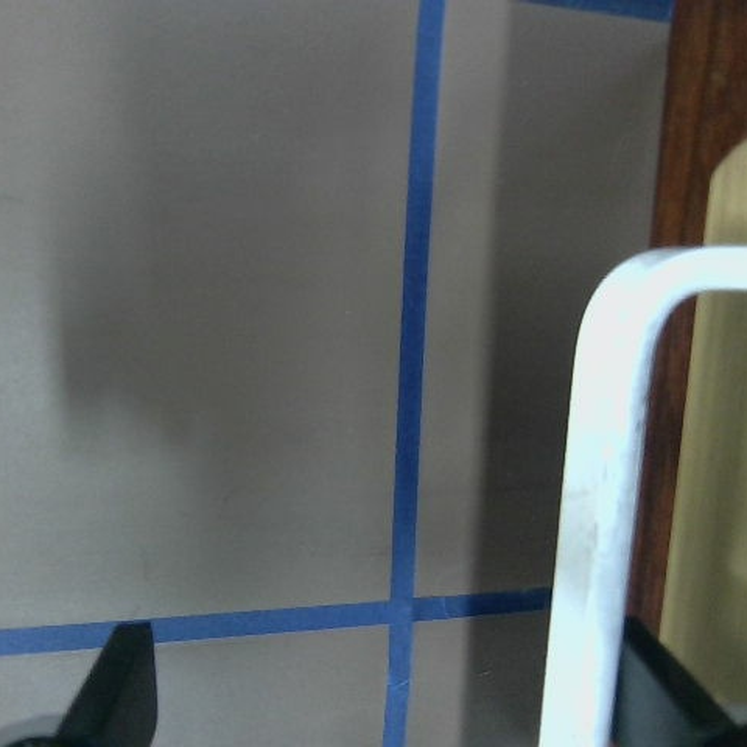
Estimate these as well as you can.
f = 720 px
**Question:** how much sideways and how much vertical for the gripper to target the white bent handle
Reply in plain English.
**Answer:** The move is 4.8 cm right and 7.4 cm up.

